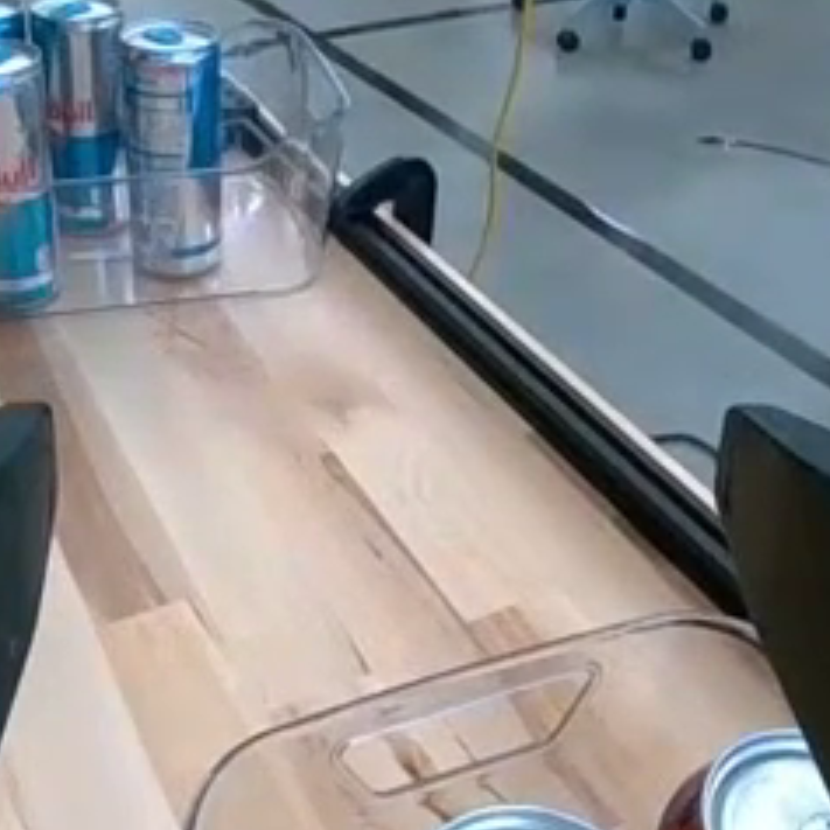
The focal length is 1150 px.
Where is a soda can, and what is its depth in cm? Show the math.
Location: (173, 47)
Edge pixels: (173, 22), (173, 274)
Size in pixels = 274 - 22 = 252 px
True size: about 13.9 cm
Depth = focal length * true size / size in pixels = 1150 * 13.9 / 252 = 63.4 cm
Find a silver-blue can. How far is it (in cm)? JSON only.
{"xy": [71, 15], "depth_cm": 61.5}
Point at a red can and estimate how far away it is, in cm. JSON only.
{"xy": [747, 821], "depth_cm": 23.6}
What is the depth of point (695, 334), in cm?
222.2
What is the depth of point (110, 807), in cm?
37.3
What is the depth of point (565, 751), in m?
0.395
